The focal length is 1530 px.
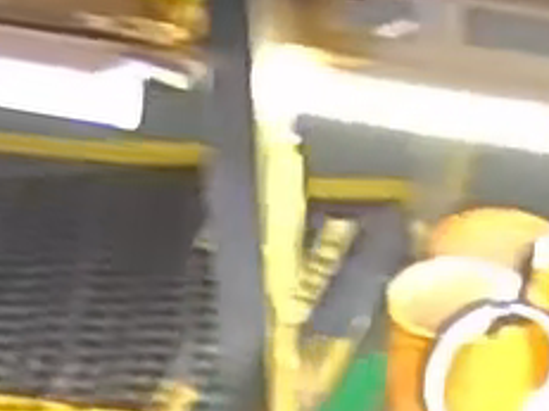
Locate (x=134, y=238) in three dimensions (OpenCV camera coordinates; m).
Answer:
(-0.106, 0.025, 1.158)

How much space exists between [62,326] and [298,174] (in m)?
0.360

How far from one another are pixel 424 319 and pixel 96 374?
0.840 ft

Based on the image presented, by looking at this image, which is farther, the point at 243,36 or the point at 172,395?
the point at 172,395

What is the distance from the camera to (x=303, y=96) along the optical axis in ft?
2.416

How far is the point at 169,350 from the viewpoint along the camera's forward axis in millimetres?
1028

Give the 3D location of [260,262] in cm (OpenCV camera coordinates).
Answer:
(-0.7, 2.8, 75.7)

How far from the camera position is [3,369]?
101.4 cm

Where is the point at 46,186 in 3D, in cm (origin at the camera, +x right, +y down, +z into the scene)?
(-18.5, -1.6, 123.4)

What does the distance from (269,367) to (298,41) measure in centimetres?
16.8

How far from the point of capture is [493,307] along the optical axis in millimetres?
859

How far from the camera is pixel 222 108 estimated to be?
72.5 centimetres

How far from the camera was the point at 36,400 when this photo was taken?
0.982 metres

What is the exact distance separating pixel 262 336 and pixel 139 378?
0.809 ft

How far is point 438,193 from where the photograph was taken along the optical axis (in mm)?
1047

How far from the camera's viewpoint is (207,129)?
0.744 metres

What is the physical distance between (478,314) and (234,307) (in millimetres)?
166

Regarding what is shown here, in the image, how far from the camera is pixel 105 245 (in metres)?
1.153
